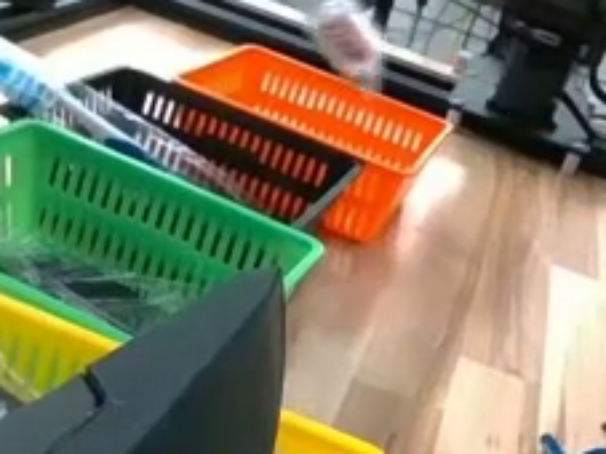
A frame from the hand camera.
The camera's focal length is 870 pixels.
Which is the far one, the spot at pixel (148, 367) or the spot at pixel (313, 356)? Answer in a sentence. -> When the spot at pixel (148, 367) and the spot at pixel (313, 356) are compared by camera distance, the farther is the spot at pixel (313, 356).
Which is the far one, the spot at pixel (575, 140) or the spot at pixel (540, 311)? Answer in a sentence. -> When the spot at pixel (575, 140) and the spot at pixel (540, 311) are compared by camera distance, the farther is the spot at pixel (575, 140).
Which is the far one, the spot at pixel (588, 249) or the spot at pixel (385, 188)? Answer in a sentence. -> When the spot at pixel (588, 249) and the spot at pixel (385, 188) are compared by camera distance, the farther is the spot at pixel (588, 249).
I'd like the distance from the camera to the spot at pixel (172, 126). Give it in centimeters. No need to be exact. Answer in a sentence. -> The camera is separated from the spot at pixel (172, 126) by 52 centimetres.
Distance, the spot at pixel (313, 356) to the spot at pixel (575, 140)? Give it in centimeters. No need to be exact. Answer in a sentence. -> Measured in 3D, the distance from the spot at pixel (313, 356) to the spot at pixel (575, 140) is 45 centimetres.
What's the spatial distance between the spot at pixel (385, 188) and the spot at pixel (540, 311)? Give it in centimeters. No need to be exact. Answer in a sentence. -> The real-world distance between the spot at pixel (385, 188) and the spot at pixel (540, 311) is approximately 12 centimetres.
